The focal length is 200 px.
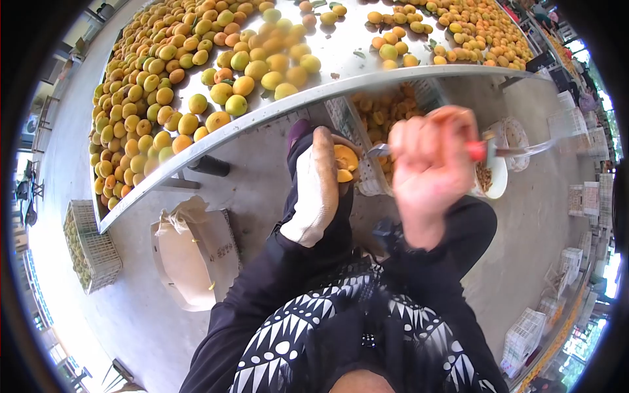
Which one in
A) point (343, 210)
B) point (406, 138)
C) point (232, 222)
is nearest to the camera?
point (406, 138)

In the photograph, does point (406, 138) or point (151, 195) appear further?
point (151, 195)

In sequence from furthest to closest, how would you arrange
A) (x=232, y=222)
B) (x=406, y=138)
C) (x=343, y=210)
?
1. (x=232, y=222)
2. (x=343, y=210)
3. (x=406, y=138)

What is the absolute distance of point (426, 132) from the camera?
15.0 cm

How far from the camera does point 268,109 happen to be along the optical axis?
302mm

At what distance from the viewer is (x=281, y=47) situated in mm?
327

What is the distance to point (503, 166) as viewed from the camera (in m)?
0.544

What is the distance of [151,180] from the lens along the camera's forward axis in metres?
0.298

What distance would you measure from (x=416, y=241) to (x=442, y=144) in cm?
12.7

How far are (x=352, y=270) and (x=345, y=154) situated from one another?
22.0cm

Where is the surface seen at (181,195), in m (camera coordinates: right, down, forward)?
(-0.611, -0.060, 0.724)

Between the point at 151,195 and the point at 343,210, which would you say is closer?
the point at 343,210

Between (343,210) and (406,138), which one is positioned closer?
(406,138)

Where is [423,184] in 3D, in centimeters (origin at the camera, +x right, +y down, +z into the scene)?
(9.4, -2.3, 16.9)

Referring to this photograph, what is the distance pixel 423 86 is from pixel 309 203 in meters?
0.663

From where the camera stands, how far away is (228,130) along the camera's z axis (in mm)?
300

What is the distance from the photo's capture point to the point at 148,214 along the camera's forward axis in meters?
0.742

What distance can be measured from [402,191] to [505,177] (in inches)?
28.73

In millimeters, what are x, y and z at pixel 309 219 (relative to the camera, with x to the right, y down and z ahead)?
(-16, 12, 245)

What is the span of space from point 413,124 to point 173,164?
39.0cm

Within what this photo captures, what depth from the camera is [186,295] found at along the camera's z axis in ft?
1.667

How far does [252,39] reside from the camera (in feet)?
0.997

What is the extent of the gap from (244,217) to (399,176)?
66.7 cm
